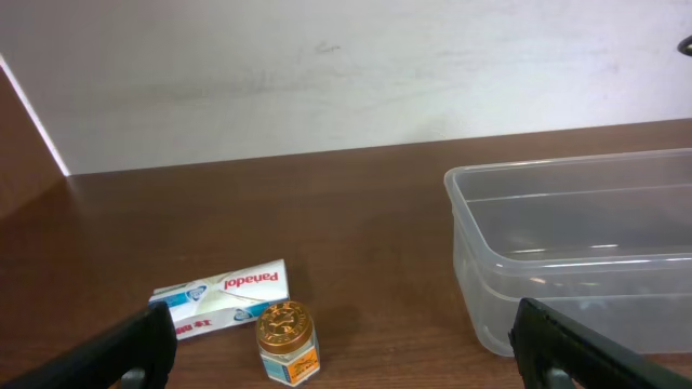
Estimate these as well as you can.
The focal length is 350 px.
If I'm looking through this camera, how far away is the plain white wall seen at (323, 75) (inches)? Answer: roughly 22.4 in
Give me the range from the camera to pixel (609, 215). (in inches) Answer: roughly 12.5 in
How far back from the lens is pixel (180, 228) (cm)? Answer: roughly 46.1 cm
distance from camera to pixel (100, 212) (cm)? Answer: roughly 52.5 cm
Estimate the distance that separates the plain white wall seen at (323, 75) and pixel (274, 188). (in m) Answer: roughly 0.202 m
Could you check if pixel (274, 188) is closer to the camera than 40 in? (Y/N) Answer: Y
